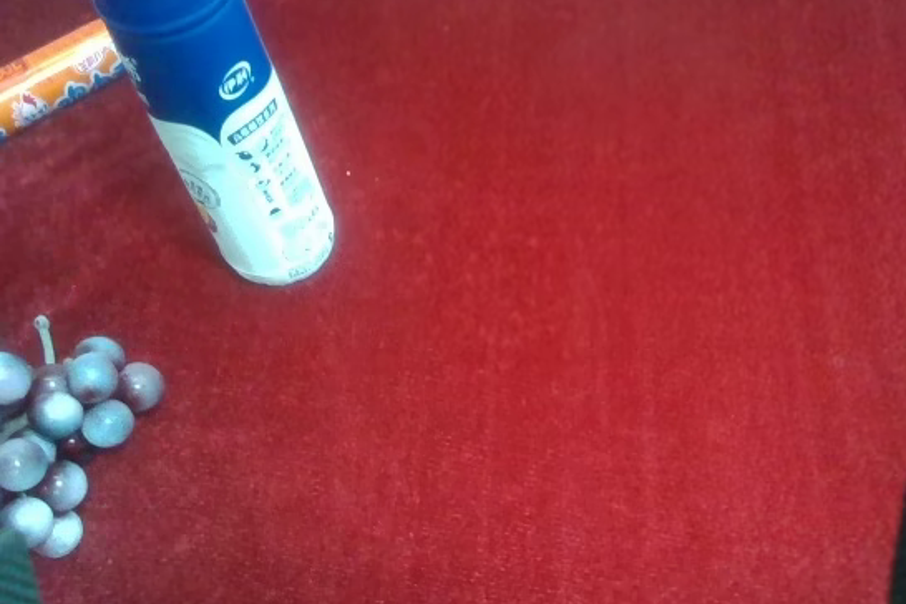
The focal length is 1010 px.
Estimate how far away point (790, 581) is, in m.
0.373
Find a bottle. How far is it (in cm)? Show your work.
Pixel: (224, 123)
Endpoints: (149, 116), (268, 53)
Size in pixels = √((268 - 149)² + (116 - 53)²) = 135 px
Real size ≈ 4.9 cm
Depth = focal length × real size / size in pixels = 1010 × 4.9 / 135 = 36.7 cm
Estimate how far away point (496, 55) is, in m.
0.527
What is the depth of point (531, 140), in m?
0.494
